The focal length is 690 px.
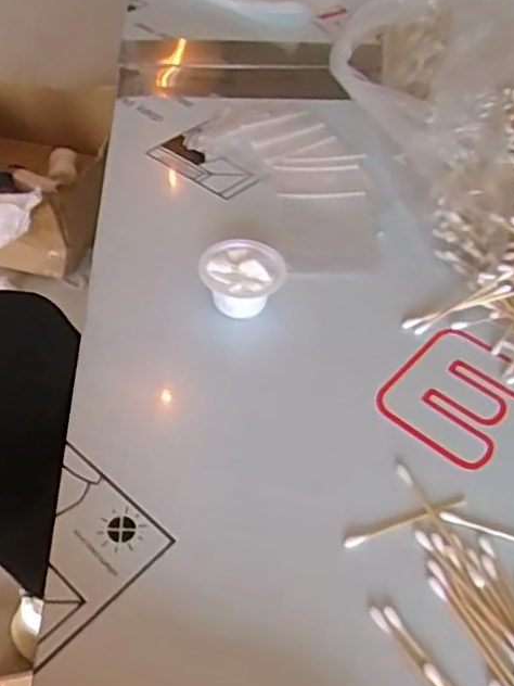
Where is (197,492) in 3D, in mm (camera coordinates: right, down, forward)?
(-31, 77, 364)

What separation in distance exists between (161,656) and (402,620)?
0.110m

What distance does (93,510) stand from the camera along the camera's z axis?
0.351 meters

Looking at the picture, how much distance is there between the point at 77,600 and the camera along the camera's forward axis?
320 millimetres

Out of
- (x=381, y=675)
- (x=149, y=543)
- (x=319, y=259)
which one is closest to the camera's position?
(x=381, y=675)

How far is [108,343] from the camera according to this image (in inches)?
16.80

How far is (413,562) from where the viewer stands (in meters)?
0.344

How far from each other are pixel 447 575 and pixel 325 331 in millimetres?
162

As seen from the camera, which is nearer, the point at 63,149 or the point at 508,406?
the point at 508,406

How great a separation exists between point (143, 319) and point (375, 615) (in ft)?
0.732

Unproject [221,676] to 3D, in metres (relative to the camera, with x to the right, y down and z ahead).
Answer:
(-0.015, 0.143, 0.304)

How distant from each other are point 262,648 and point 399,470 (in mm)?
116

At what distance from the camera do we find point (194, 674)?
0.304m

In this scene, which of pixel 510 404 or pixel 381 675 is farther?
pixel 510 404

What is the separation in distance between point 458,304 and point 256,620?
23.6 cm

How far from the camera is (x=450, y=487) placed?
37.3 centimetres

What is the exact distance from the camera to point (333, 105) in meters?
0.610

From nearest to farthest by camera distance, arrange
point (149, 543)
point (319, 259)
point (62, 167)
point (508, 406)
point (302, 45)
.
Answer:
point (149, 543) < point (508, 406) < point (319, 259) < point (302, 45) < point (62, 167)

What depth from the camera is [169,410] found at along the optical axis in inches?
15.48

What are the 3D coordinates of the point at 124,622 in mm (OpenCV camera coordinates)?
(-60, 125, 315)

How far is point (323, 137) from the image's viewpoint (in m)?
0.576

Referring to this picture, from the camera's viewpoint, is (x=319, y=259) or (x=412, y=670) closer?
(x=412, y=670)

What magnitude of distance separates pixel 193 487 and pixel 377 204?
10.87 inches
